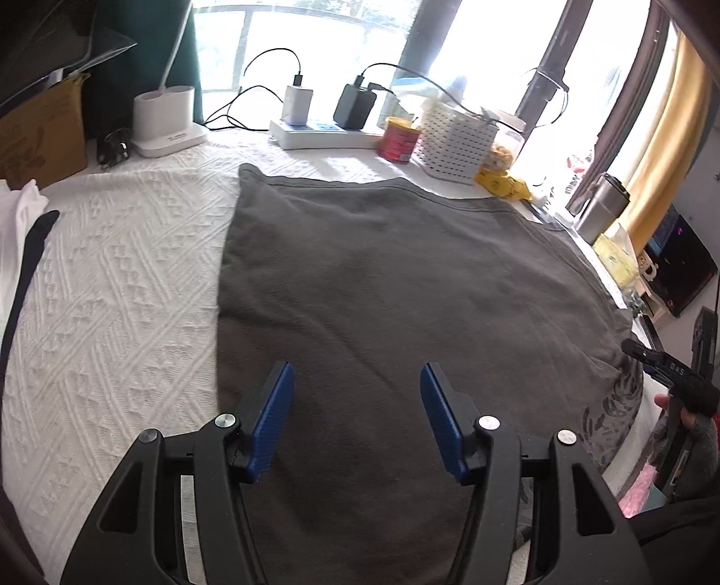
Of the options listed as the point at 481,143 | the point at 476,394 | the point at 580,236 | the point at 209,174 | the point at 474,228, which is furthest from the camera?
the point at 580,236

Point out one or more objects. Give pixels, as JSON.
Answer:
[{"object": "shirt", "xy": [617, 405]}, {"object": "white textured cloth", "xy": [113, 292]}]

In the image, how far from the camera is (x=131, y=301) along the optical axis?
0.133 meters

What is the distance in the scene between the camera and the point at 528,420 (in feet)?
0.489

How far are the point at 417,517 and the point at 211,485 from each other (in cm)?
9.9

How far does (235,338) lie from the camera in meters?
0.140

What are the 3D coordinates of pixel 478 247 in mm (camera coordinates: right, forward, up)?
(125, 265, 52)

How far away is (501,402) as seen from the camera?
15.3cm

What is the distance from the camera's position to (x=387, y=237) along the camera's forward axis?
232 millimetres

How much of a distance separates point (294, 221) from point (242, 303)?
8.4 cm

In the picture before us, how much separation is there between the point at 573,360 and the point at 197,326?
1.049ft

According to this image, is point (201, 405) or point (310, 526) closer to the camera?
point (310, 526)

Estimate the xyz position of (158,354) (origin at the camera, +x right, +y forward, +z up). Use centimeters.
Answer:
(-11.2, 12.2, -3.2)

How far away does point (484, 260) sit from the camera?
25.4 centimetres

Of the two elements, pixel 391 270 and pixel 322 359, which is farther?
pixel 391 270

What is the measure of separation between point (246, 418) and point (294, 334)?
71 millimetres

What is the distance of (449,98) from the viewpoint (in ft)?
1.066

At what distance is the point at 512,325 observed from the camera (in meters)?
0.209
